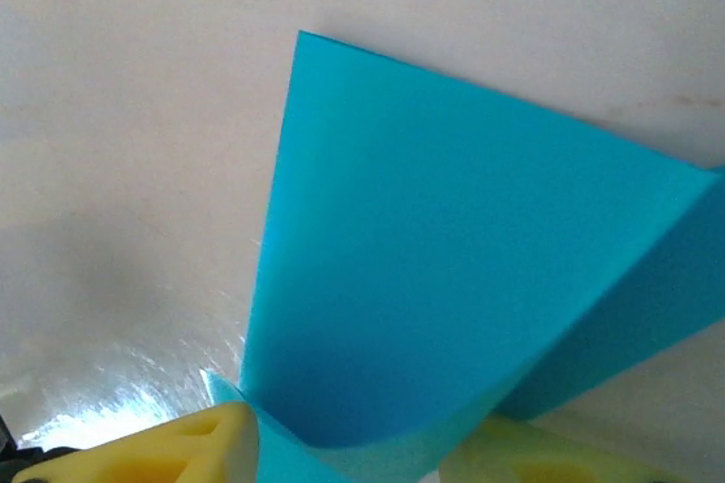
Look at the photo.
<question>How far is the thin cyan-turquoise paper sheet near <452, 220> from me, looking through this camera?</question>
<answer>3.4 inches</answer>
<question>Measure how far the thin cyan-turquoise paper sheet near <452, 220> sits above or below the gripper's centerline in the wrist view.</question>
<answer>1.5 inches up</answer>
<question>What lateral offset do the fingertips have to make up to be aligned with the thin cyan-turquoise paper sheet near <452, 220>?</question>
<answer>0.7 inches right</answer>
